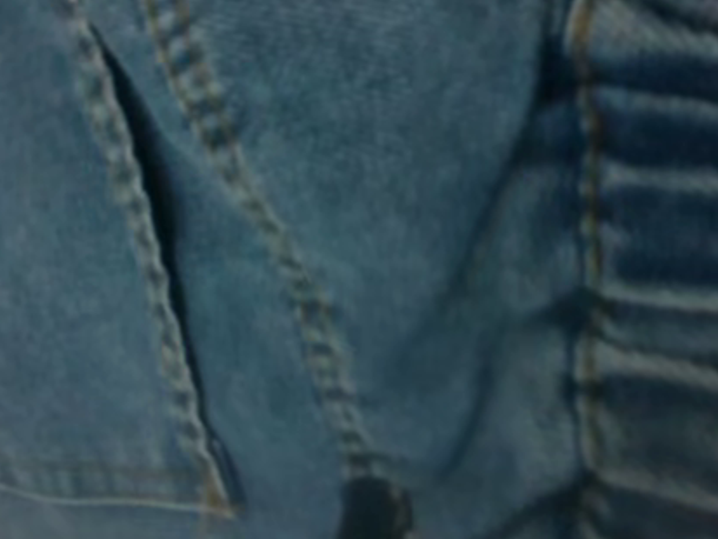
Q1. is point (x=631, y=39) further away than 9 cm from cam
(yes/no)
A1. yes

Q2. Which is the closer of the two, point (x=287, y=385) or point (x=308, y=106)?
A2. point (x=308, y=106)

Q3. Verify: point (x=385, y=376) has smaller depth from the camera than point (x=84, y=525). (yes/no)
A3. yes

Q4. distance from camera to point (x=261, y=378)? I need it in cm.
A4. roughly 18.5 cm

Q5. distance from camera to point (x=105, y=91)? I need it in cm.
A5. roughly 18.0 cm

